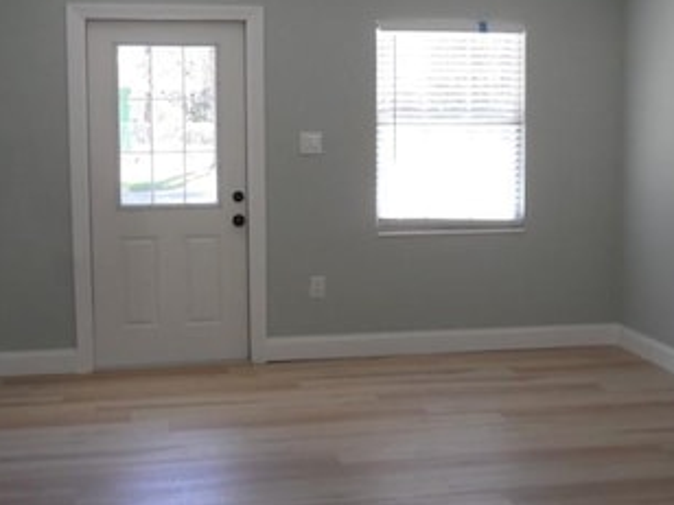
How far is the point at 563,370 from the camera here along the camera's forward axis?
18.8ft

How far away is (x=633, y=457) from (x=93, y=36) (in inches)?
141

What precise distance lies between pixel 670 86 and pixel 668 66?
0.11 meters

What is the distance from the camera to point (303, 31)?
5907mm

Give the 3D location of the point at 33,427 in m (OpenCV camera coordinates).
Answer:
(-1.36, 0.79, 4.97)

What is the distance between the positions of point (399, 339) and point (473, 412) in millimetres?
1251

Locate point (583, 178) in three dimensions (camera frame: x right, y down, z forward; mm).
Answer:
(1477, -445, 6222)

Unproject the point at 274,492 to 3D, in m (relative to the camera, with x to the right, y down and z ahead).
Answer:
(-0.23, 0.89, 4.00)

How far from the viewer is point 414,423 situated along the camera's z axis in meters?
4.84

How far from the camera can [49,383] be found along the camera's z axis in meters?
5.75

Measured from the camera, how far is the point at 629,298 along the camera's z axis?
20.4ft

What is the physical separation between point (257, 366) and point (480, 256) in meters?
1.44

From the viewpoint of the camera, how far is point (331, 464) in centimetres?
431

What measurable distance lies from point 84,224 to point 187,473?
208 cm

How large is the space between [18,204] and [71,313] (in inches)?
25.9

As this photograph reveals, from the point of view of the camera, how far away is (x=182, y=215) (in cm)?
601

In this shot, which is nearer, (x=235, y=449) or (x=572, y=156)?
(x=235, y=449)

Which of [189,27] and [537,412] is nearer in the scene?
[537,412]

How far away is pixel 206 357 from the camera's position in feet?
20.1

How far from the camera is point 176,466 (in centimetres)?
435
